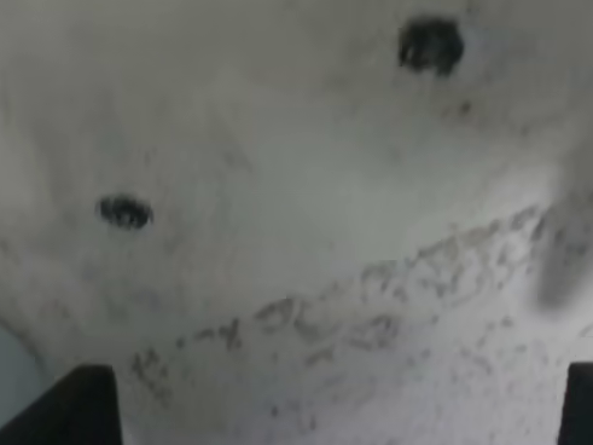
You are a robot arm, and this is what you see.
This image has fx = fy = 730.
What distance is there between the spot at pixel <210, 7> and the spot at pixel <256, 275> in millimeters? Answer in JSON.
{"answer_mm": 54}
Estimate the camera's range to the spot at pixel <210, 7>. (in millimeters) Answer in JSON.
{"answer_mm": 124}
Camera-to-spot at pixel <395, 352> range in millimeters? Answer in JSON.
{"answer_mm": 152}
How far off is the spot at pixel <230, 75> from whoever took this picture in millimeters? Answer in JSON.
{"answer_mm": 129}
is the camera less than 90 millimeters away from the spot at pixel <306, 359>
Answer in JSON.
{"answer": false}
